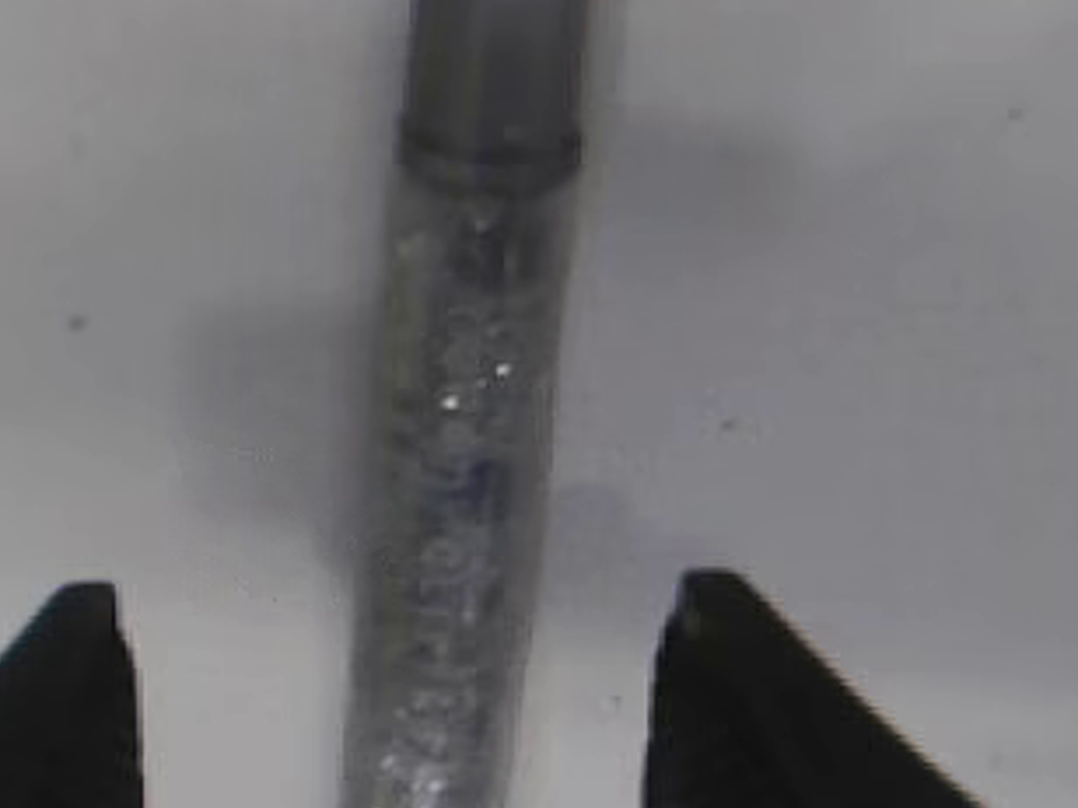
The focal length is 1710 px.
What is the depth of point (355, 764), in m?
0.149
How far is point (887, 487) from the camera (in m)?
0.142
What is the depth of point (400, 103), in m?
0.134
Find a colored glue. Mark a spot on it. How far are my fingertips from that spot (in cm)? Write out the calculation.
Where the fingertips would meet: pixel (384, 628), depth ~ 12.1 cm
Colored glue: pixel (463, 547), depth ~ 13.7 cm
Forward = object depth - fingertip depth = 13.7 - 12.1 = 1.6 cm
Right of the fingertips ~ 0.6 cm
Down from the fingertips ~ -0.3 cm
Straight-line distance = sqrt(forward**2 + right**2 + down**2) = sqrt(1.6**2 + 0.6**2 + (-0.3)**2) = 1.7 cm
